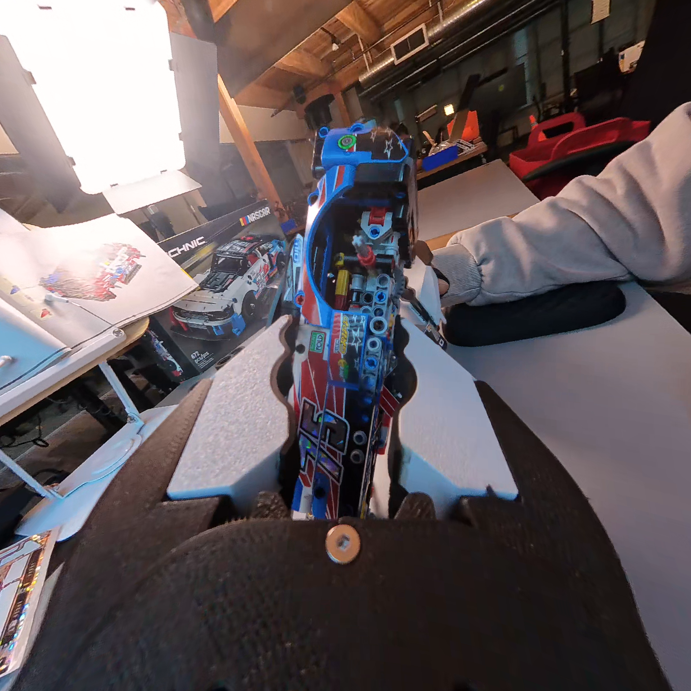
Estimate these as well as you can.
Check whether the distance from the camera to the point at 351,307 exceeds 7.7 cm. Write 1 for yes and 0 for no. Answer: 1
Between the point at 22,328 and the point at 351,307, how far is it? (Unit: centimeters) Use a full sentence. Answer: As the crow flies, the point at 351,307 to the point at 22,328 is 45.1 cm.
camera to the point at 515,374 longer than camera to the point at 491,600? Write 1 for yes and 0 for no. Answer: 1
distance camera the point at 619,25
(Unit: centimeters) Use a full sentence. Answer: The range from the camera to the point at 619,25 is 409.5 cm.
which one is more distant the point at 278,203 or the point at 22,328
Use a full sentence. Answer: Given the point at 278,203 and the point at 22,328, the farther one from the lens is the point at 278,203.
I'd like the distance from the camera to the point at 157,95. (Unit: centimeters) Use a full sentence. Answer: The point at 157,95 sits 50.7 cm from the camera.
